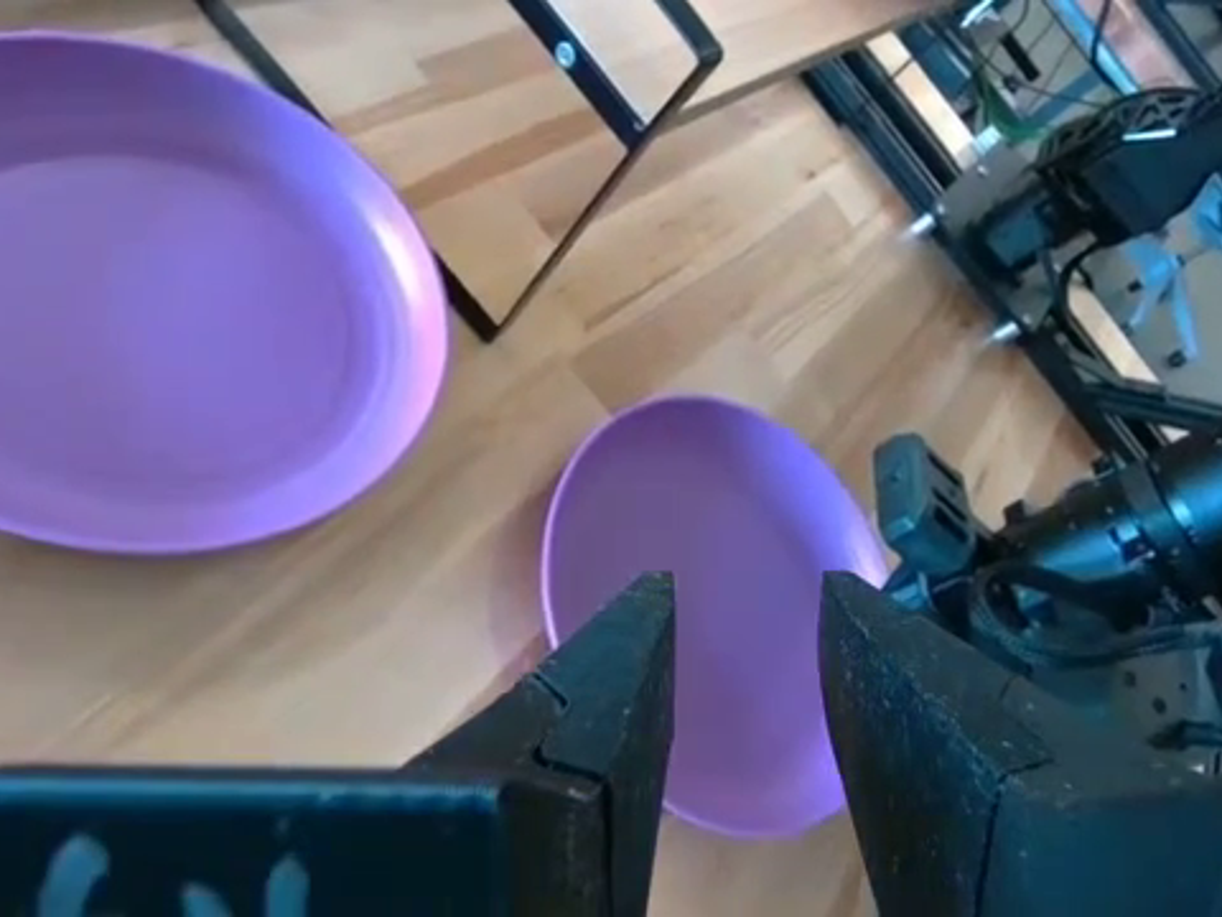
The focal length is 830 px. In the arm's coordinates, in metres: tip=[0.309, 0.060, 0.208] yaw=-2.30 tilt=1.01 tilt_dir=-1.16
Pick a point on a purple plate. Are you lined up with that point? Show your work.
Purple plate: pixel (154, 294)
Where the gripper would land if lowered vertically: (343, 806)
Error right in the picture: about -0.101 m
Error up in the picture: about 0.164 m
Picture right, in the arm's axes = (cos(yaw), sin(yaw)) = (cos(-2.30), sin(-2.30)) = (-0.666, -0.746)
Picture up, in the arm's axes = (-sin(yaw), cos(yaw)) = (0.746, -0.666)
Move = error right * picture right + error up * picture up = -0.101 * (-0.666, -0.746) + 0.164 * (0.746, -0.666) = (0.190, -0.034) m
New position = tip + move = (0.309, 0.060) + (0.190, -0.034) = (0.499, 0.026) m
Length of the move = sqrt(0.190^2 + (-0.034)^2) = 0.193 m
Lined up (within 0.02 m)? 0.193 >= 0.02, so no
